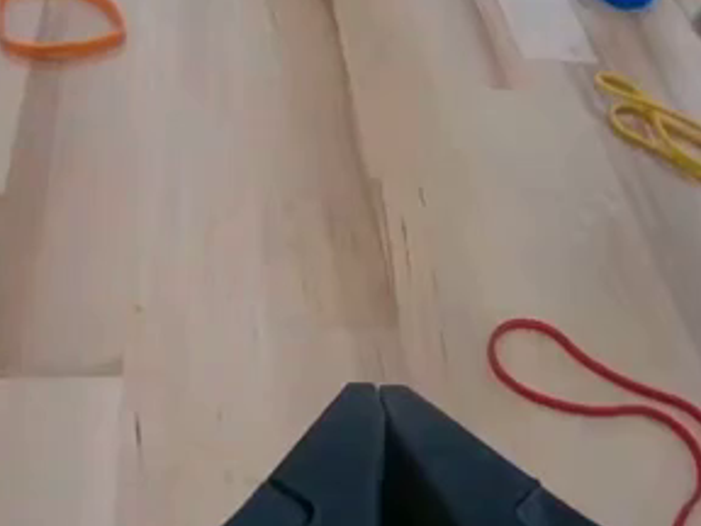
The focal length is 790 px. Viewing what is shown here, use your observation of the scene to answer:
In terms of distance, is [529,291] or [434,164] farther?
[434,164]

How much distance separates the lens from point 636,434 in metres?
0.262

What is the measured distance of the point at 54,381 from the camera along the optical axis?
0.236 metres

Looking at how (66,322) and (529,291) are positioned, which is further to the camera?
(529,291)

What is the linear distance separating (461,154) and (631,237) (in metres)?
0.078

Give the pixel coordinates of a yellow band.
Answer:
[668,132]

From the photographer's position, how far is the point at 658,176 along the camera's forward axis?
35.5 cm

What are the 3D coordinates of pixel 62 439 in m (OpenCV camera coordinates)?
(-0.084, 0.051, 0.224)

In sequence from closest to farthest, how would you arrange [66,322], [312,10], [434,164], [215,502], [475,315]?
[215,502], [66,322], [475,315], [434,164], [312,10]

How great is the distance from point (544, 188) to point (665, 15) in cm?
18.4

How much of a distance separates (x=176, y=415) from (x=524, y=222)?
16.1 cm

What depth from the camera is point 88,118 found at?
1.029 feet

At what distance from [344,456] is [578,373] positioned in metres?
0.210

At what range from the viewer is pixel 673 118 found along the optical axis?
15.14 inches

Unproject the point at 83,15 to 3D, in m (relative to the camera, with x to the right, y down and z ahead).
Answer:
(-0.123, -0.113, 0.357)

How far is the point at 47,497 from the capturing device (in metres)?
0.212

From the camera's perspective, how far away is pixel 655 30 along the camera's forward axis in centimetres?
43.8

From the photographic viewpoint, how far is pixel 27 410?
0.228m
